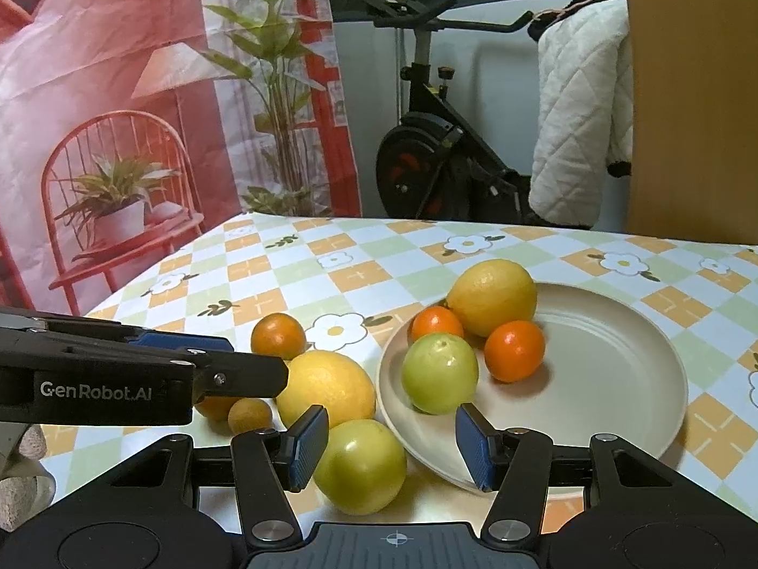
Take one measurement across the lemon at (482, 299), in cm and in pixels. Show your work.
Physical size ≈ 6.0 cm
Edge pixels: (453, 311), (533, 280)
Size in pixels = sqrt((533 - 453)^2 + (311 - 280)^2) = 86 px
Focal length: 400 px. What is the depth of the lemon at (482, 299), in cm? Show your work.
Depth = focal length * physical size / size in pixels = 400 * 6.0 / 86 = 27.9 cm
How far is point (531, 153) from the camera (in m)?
1.26
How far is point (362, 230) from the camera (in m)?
0.53
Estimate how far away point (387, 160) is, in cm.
141.3
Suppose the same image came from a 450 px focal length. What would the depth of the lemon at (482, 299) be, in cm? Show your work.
Depth = focal length * physical size / size in pixels = 450 * 6.0 / 86 = 31.4 cm
